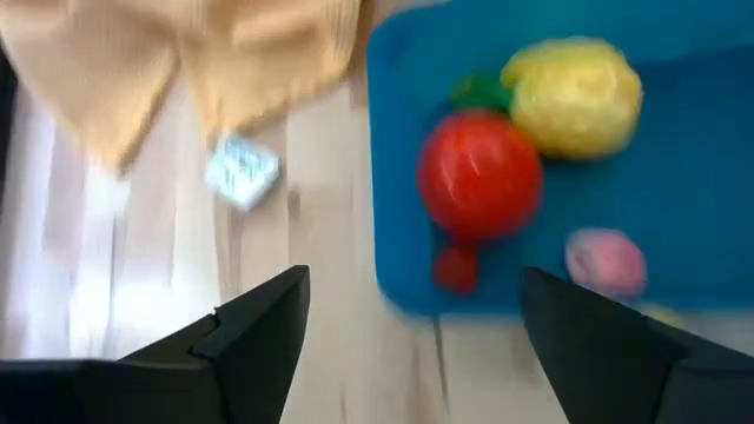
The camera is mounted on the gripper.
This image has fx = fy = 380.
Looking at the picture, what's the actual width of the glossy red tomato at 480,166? 5.4cm.
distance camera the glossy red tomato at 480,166 16.0cm.
